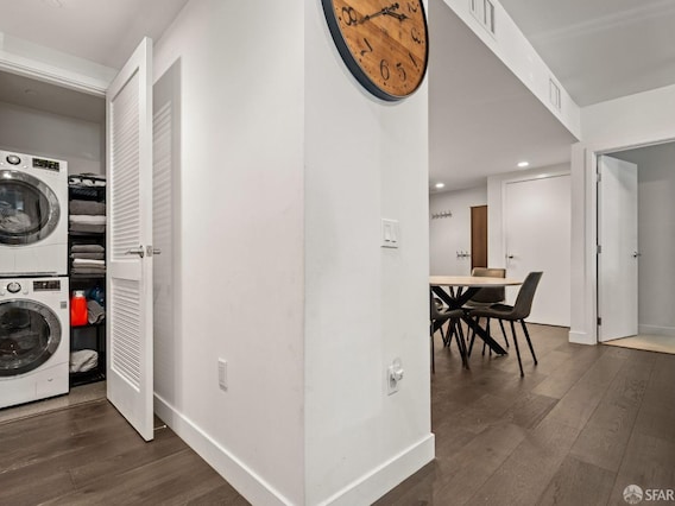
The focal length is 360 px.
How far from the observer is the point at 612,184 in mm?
4137

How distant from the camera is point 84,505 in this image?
133cm

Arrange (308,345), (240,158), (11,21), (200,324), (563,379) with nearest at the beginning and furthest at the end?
1. (308,345)
2. (240,158)
3. (200,324)
4. (11,21)
5. (563,379)

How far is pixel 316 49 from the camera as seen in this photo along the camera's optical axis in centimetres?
121

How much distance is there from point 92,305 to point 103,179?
3.41ft

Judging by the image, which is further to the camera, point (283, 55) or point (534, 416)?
point (534, 416)

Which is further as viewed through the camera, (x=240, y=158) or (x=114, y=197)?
(x=114, y=197)

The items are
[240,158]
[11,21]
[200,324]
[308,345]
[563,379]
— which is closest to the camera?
[308,345]

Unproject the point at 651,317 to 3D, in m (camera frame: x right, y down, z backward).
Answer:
(3.94, 0.82, -4.65)

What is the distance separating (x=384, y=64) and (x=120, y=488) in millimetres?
2024

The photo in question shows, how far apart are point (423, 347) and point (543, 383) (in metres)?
1.61

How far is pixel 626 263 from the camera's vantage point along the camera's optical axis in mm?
4334

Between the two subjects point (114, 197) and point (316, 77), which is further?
point (114, 197)

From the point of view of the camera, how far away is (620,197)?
425cm

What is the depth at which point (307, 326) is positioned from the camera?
3.79 feet

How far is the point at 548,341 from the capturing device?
4127 mm

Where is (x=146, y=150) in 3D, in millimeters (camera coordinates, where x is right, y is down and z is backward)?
(-999, -536, -1822)

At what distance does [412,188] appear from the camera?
63.4 inches

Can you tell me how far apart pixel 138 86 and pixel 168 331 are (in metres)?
1.38

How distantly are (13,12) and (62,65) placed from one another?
0.41 metres

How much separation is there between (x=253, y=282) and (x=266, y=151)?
0.50 metres

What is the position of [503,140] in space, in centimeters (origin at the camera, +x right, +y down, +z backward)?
(185, -126, -409)

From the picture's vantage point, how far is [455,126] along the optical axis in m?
3.72
